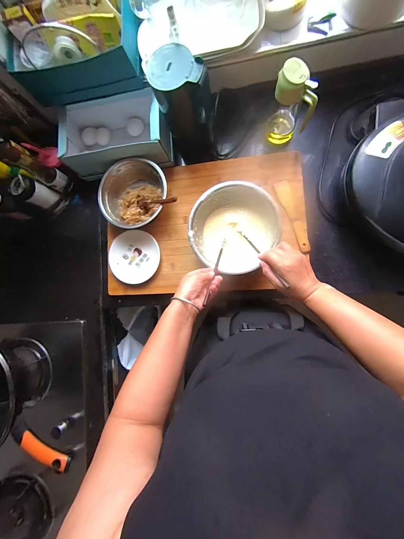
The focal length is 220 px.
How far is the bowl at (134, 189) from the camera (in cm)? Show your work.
Edge pixels: (97, 198), (171, 199)
Physical span: about 20.6 cm
Span in the image = sqrt((171 - 97)^2 + (199 - 198)^2) = 74 px
Distance = focal length * physical span / span in the image = 220 * 20.6 / 74 = 61.2 cm
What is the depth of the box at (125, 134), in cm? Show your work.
Edge pixels: (58, 146), (168, 129)
Physical span: about 31.4 cm
Span in the image = sqrt((168 - 58)^2 + (146 - 129)^2) = 111 px
Distance = focal length * physical span / span in the image = 220 * 31.4 / 111 = 62.2 cm
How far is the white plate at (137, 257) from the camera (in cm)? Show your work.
Edge pixels: (134, 229), (134, 285)
Physical span: about 16.1 cm
Span in the image = 285 - 229 = 56 px
Distance = focal length * physical span / span in the image = 220 * 16.1 / 56 = 63.3 cm
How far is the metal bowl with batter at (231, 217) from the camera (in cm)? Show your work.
Edge pixels: (235, 181), (235, 275)
Physical span: about 23.9 cm
Span in the image = 275 - 181 = 94 px
Distance = focal length * physical span / span in the image = 220 * 23.9 / 94 = 55.9 cm
